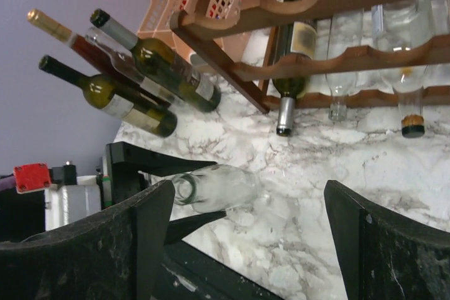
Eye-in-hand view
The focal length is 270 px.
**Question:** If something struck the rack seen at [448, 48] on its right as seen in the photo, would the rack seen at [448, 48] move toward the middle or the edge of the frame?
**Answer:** the middle

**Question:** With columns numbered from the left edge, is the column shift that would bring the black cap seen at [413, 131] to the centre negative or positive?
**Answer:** negative

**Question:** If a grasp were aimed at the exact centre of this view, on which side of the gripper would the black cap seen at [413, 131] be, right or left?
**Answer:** right

